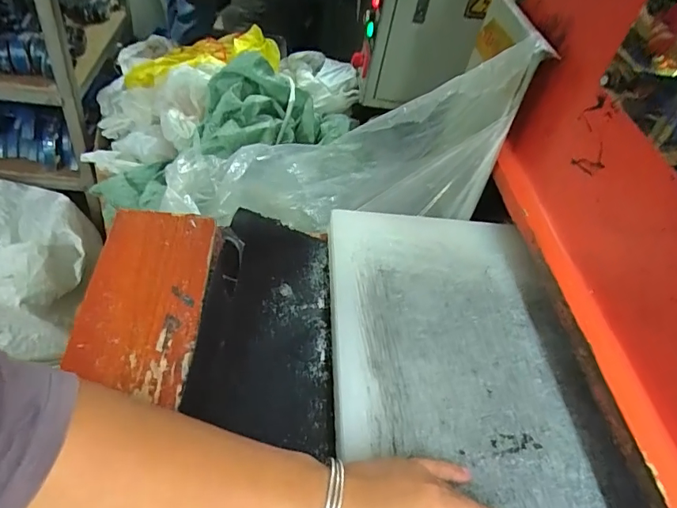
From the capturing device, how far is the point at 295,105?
1035 millimetres

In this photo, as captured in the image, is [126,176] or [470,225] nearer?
[470,225]

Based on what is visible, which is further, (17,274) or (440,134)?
(17,274)

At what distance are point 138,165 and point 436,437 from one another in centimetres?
92.3

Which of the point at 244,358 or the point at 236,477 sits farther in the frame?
the point at 244,358

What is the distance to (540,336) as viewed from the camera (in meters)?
0.495

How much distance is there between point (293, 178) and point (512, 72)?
37.5 cm

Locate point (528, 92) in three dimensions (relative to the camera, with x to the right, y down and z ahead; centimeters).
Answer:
(21.1, -18.0, 53.3)

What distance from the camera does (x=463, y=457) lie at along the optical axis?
15.79 inches

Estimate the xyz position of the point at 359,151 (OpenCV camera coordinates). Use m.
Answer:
(0.032, -0.154, 0.722)

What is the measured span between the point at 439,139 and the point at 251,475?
18.33 inches

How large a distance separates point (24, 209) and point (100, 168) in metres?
0.336

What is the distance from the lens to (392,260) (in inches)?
20.90

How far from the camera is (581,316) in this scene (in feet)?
1.435

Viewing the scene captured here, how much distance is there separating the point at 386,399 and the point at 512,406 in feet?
0.390

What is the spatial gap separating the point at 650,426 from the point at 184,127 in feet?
3.232

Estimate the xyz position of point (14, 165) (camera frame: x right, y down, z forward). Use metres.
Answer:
(-0.868, -0.236, 1.285)

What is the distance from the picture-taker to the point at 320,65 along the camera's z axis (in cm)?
125.5

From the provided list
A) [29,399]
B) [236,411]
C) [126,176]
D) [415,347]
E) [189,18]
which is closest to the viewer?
[29,399]

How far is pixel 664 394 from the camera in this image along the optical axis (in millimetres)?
358

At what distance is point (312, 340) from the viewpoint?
1.619ft

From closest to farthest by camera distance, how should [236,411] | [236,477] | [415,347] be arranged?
1. [236,477]
2. [236,411]
3. [415,347]

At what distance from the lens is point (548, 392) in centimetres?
45.3
